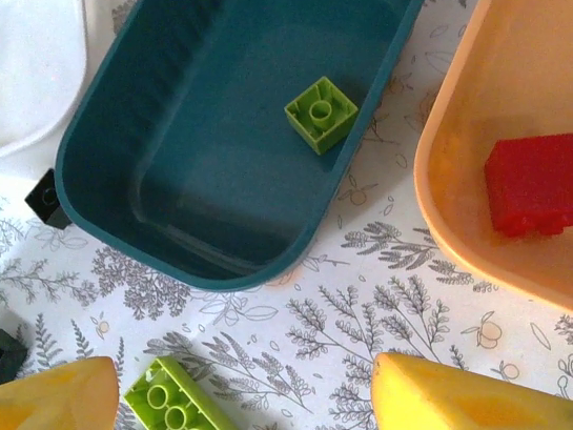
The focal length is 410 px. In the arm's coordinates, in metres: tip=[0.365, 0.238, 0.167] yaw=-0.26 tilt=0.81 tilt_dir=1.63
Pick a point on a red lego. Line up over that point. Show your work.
Red lego: pixel (527, 171)
Going straight down, the gripper lands at: (327, 362)
Offset right in the picture ≈ 0.105 m
Offset up in the picture ≈ 0.085 m
Picture right, in the arm's axes = (cos(yaw), sin(yaw)) = (cos(-0.26), sin(-0.26)) = (0.966, -0.257)
Picture up, in the arm's axes = (-sin(yaw), cos(yaw)) = (0.257, 0.966)
Move = offset right * picture right + offset up * picture up = 0.105 * (0.966, -0.257) + 0.085 * (0.257, 0.966) = (0.123, 0.055) m
Target = tip + move = (0.365, 0.238) + (0.123, 0.055) = (0.488, 0.293) m
Distance to move = sqrt(0.123^2 + 0.055^2) = 0.135 m
Lined up before the move (within 0.02 m)? 0.135 >= 0.02, so no
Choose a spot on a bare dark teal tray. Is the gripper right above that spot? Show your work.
Bare dark teal tray: pixel (186, 169)
Going straight down, the gripper lands at: (327, 362)
Offset right in the picture ≈ -0.086 m
Offset up in the picture ≈ 0.128 m
Picture right, in the arm's axes = (cos(yaw), sin(yaw)) = (cos(-0.26), sin(-0.26)) = (0.966, -0.257)
Picture up, in the arm's axes = (-sin(yaw), cos(yaw)) = (0.257, 0.966)
Move = offset right * picture right + offset up * picture up = -0.086 * (0.966, -0.257) + 0.128 * (0.257, 0.966) = (-0.050, 0.146) m
Target = tip + move = (0.365, 0.238) + (-0.050, 0.146) = (0.315, 0.384) m
Distance to move = sqrt((-0.050)^2 + 0.146^2) = 0.154 m
Lined up (within 0.02 m)? 0.154 >= 0.02, so no
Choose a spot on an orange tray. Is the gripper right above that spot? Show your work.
Orange tray: pixel (506, 88)
Going straight down, the gripper lands at: (327, 362)
Offset right in the picture ≈ 0.115 m
Offset up in the picture ≈ 0.148 m
Picture right, in the arm's axes = (cos(yaw), sin(yaw)) = (cos(-0.26), sin(-0.26)) = (0.966, -0.257)
Picture up, in the arm's axes = (-sin(yaw), cos(yaw)) = (0.257, 0.966)
Move = offset right * picture right + offset up * picture up = 0.115 * (0.966, -0.257) + 0.148 * (0.257, 0.966) = (0.149, 0.113) m
Target = tip + move = (0.365, 0.238) + (0.149, 0.113) = (0.514, 0.351) m
Distance to move = sqrt(0.149^2 + 0.113^2) = 0.187 m
Lined up (within 0.02 m)? 0.187 >= 0.02, so no
